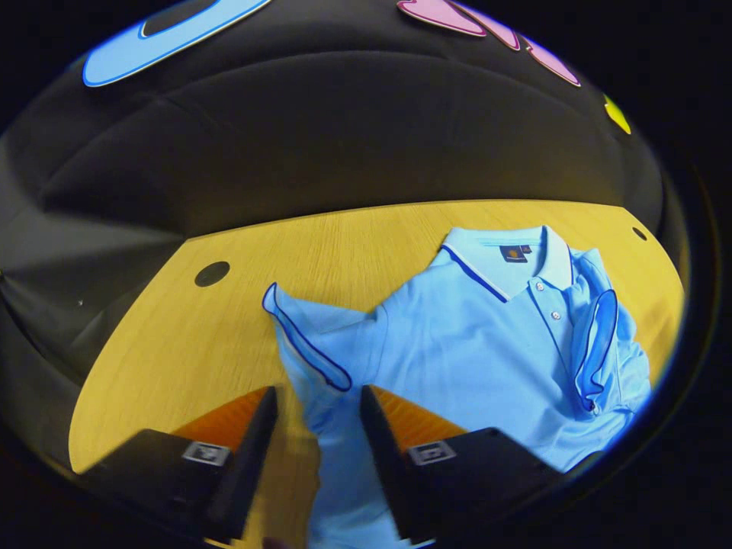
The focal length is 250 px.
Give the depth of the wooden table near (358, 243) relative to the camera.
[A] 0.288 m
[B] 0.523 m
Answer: [A]
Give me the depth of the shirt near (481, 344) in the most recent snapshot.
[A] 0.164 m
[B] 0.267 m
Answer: [A]
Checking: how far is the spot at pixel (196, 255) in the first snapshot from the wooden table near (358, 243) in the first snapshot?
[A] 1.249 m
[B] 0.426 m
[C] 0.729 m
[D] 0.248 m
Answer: [D]
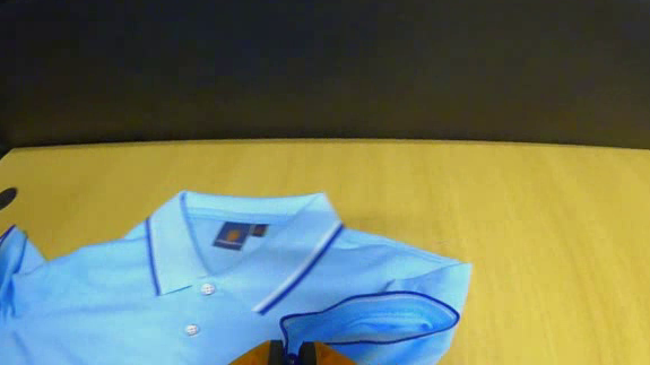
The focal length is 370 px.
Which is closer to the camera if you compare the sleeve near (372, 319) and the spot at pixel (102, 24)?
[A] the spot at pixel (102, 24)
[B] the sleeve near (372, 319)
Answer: [B]
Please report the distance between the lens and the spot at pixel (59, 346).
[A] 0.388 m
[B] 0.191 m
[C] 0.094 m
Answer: [B]
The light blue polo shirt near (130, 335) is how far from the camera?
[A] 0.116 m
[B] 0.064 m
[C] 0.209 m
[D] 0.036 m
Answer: [C]
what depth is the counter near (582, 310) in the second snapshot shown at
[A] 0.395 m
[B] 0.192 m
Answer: [B]
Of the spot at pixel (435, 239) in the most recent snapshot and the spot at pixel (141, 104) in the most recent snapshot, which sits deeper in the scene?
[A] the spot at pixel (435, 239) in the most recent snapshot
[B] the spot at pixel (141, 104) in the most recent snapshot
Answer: [B]
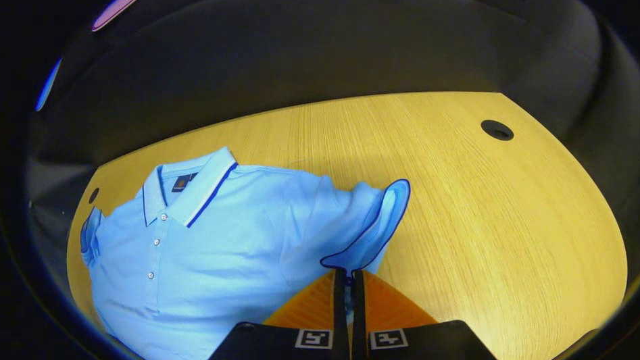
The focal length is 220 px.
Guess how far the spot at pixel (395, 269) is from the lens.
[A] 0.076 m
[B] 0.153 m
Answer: [B]
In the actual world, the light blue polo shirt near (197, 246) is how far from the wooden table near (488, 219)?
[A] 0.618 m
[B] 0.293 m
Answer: [B]
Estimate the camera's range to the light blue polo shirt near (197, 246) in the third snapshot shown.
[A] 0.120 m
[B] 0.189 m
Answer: [B]
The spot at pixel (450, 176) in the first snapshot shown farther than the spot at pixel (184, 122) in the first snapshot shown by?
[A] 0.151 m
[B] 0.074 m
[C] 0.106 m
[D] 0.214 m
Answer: [A]
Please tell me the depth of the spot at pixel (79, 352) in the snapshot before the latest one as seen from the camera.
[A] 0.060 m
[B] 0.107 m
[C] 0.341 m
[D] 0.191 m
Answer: [D]
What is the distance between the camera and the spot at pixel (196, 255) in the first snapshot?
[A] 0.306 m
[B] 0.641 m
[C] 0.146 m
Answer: [A]
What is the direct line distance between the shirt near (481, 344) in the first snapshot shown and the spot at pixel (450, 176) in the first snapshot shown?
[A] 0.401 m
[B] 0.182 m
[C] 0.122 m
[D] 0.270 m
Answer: [D]
